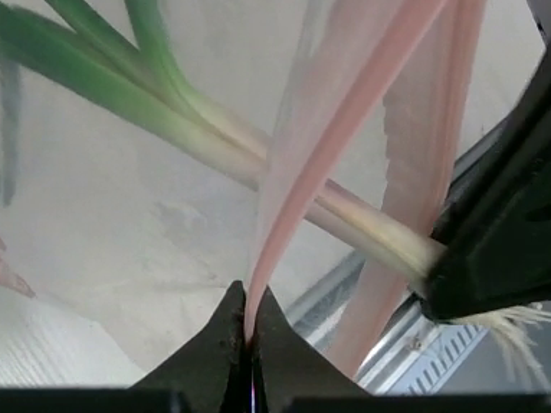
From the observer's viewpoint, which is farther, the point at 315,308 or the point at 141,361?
the point at 315,308

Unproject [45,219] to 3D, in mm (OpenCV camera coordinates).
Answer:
(-149, 8, 357)

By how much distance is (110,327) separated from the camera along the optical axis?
1.192 feet

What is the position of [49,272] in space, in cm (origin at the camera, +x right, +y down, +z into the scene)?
(-14.3, 4.2, 34.9)

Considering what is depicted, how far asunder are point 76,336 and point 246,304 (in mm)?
258

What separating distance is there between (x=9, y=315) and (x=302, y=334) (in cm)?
21.5

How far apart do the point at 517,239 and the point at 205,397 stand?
11.6 cm

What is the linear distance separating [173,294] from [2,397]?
36.8cm

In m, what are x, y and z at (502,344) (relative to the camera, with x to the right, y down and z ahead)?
(0.226, 0.137, 0.560)

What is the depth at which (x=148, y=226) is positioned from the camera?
1.289 ft

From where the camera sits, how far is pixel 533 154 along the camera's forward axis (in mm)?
150

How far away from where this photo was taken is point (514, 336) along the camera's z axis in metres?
0.572

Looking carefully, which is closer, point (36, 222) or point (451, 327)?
point (36, 222)

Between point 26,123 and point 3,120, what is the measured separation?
1.4cm

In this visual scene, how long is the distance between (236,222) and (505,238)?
27.7cm

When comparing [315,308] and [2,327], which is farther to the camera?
[315,308]

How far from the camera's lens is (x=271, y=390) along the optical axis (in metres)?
0.080

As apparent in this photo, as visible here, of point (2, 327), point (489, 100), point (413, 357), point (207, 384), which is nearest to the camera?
point (207, 384)

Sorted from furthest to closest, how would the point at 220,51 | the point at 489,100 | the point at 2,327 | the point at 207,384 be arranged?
the point at 489,100
the point at 220,51
the point at 2,327
the point at 207,384

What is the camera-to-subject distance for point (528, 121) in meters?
0.156

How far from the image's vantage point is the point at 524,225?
158 millimetres

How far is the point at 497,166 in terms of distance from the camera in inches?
6.30

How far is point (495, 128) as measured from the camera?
0.595 m
